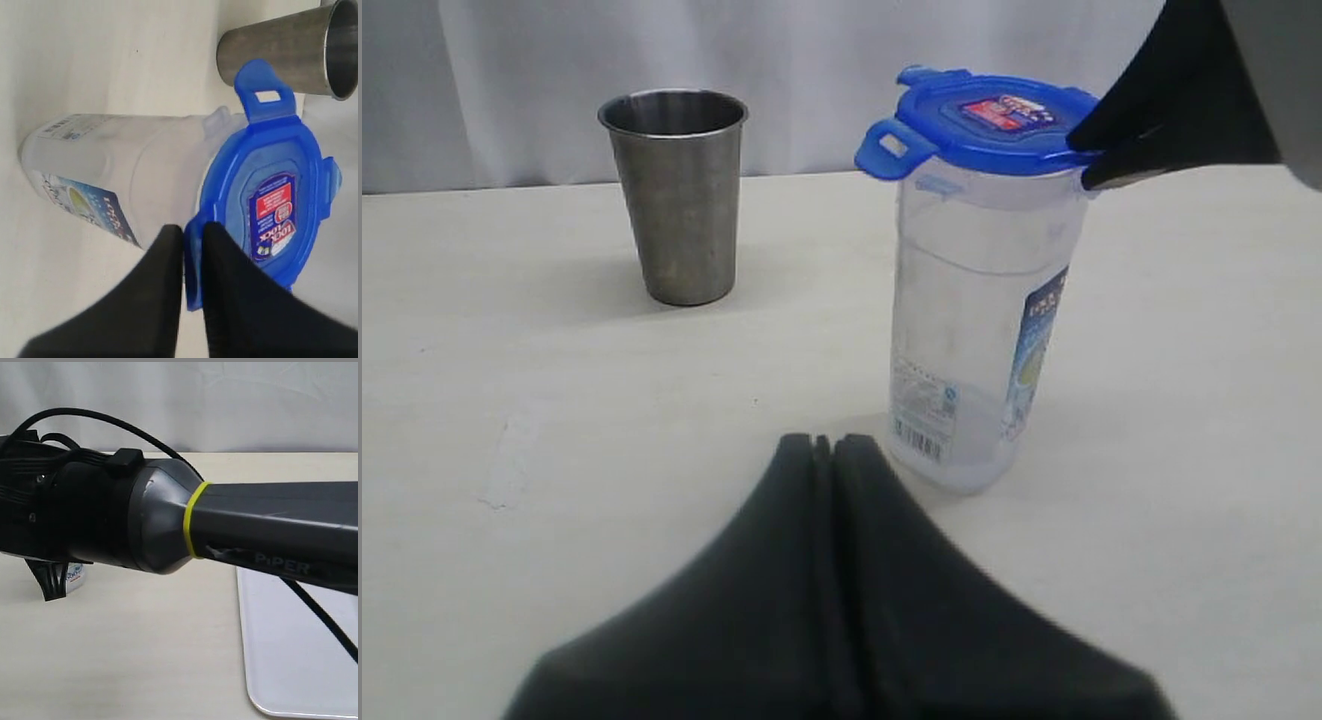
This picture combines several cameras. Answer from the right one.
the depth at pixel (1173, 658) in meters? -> 0.300 m.
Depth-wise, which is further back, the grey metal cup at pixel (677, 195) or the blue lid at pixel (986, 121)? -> The grey metal cup.
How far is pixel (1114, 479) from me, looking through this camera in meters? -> 0.382 m.
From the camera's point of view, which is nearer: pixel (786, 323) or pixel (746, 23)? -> Pixel (786, 323).
